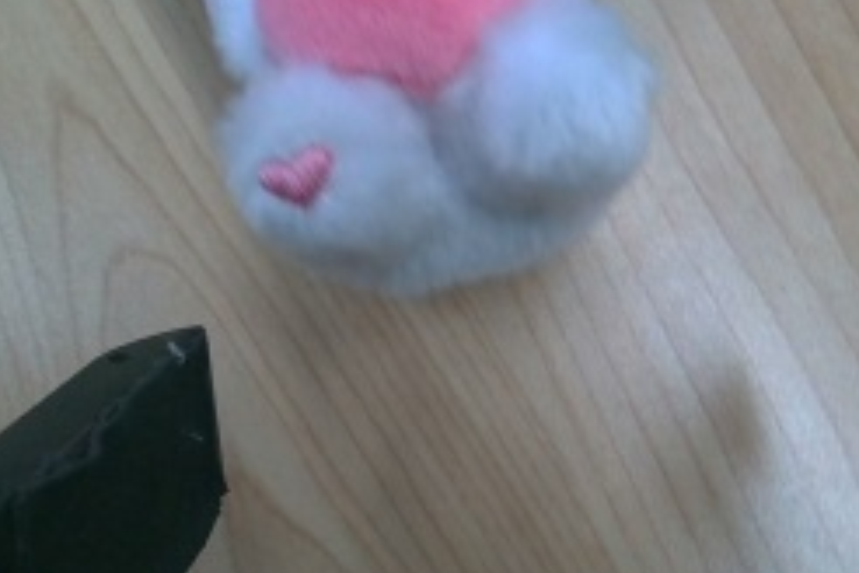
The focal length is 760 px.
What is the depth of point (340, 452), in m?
0.128
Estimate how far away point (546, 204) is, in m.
0.093
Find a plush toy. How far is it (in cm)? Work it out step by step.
Pixel: (438, 127)
Edge pixels: (239, 96), (651, 96)
Apparent size = 651 - 239 = 412 px
Real size ≈ 4.7 cm
Depth = focal length × real size / apparent size = 760 × 4.7 / 412 = 8.7 cm
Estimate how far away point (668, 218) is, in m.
0.132
